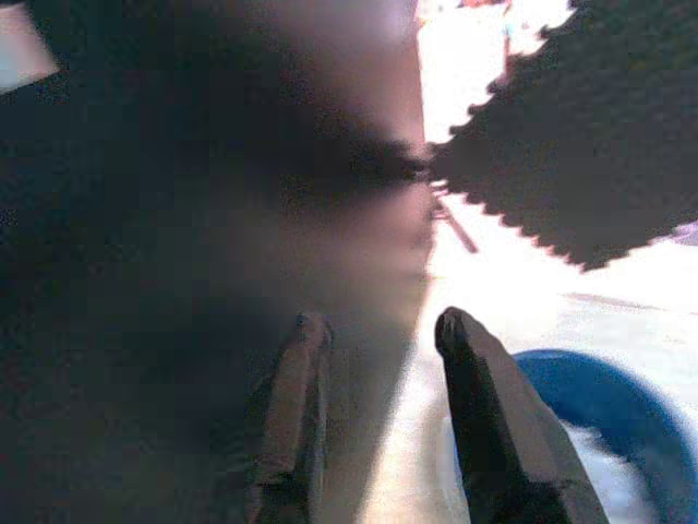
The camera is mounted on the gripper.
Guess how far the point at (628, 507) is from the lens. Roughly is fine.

~0.60 meters.

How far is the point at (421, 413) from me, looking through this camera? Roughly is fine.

~0.85 meters.

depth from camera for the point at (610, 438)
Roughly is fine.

~0.68 meters.

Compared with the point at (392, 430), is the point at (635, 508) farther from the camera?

No.

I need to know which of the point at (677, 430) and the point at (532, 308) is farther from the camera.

The point at (532, 308).

